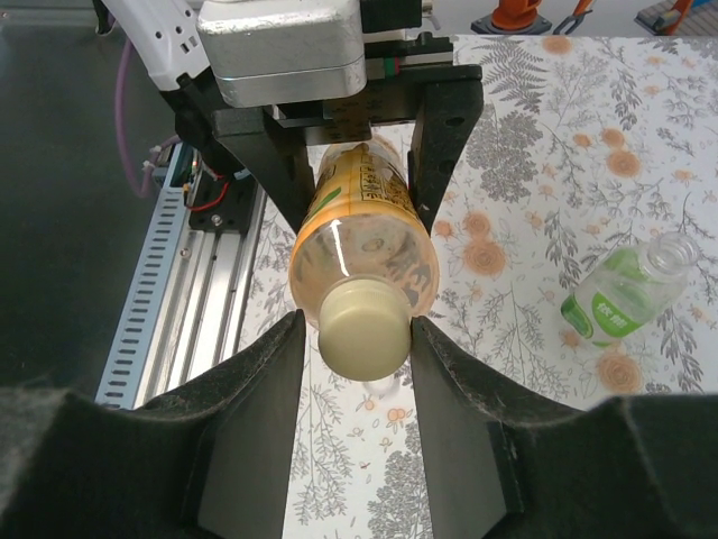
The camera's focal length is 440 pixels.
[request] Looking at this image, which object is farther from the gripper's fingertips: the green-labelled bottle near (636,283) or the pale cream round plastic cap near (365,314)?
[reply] the green-labelled bottle
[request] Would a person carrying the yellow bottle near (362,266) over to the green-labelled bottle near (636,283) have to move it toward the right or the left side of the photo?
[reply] right
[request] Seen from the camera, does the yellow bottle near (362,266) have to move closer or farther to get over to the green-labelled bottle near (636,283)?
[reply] farther
